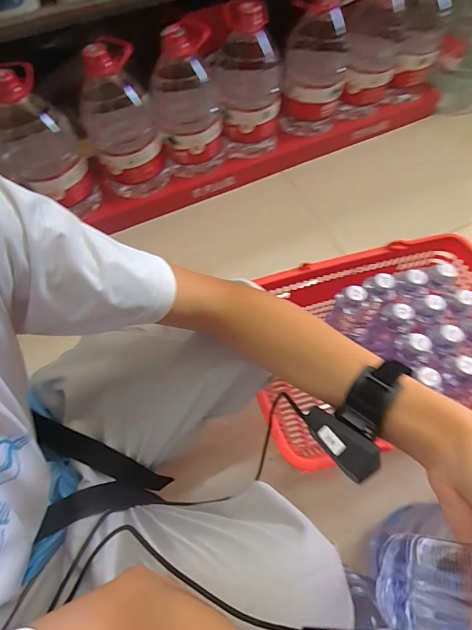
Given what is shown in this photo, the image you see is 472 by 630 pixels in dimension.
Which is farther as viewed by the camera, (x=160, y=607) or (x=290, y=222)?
(x=290, y=222)

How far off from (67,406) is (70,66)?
0.732m

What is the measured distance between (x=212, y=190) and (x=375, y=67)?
527mm

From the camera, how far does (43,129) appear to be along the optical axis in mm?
793

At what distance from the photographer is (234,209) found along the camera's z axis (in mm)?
1054

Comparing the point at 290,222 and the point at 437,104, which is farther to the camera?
the point at 437,104

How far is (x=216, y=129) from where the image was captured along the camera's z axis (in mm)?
914

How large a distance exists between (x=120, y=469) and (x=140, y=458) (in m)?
0.028

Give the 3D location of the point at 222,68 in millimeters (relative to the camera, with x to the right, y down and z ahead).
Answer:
(-33, -613, 947)

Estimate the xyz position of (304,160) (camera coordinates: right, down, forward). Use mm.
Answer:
(202, -455, 1124)

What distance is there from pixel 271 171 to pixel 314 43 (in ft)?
1.074

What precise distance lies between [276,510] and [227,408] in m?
0.158

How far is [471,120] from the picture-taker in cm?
126.1

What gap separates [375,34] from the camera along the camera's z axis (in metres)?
1.002

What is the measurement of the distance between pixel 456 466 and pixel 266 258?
824 mm

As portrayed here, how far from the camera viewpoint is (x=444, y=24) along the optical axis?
3.426 ft

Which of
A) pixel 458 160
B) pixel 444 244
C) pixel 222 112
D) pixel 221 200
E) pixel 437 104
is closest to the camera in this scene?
pixel 444 244

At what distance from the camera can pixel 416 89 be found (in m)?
1.140

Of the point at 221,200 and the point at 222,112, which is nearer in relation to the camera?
the point at 222,112

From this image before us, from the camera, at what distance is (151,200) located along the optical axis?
40.28 inches

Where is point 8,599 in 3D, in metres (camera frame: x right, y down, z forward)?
(-0.202, 0.252, 0.338)

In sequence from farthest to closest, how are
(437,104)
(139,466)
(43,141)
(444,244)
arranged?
(437,104) > (43,141) > (444,244) > (139,466)

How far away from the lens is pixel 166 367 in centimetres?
47.4
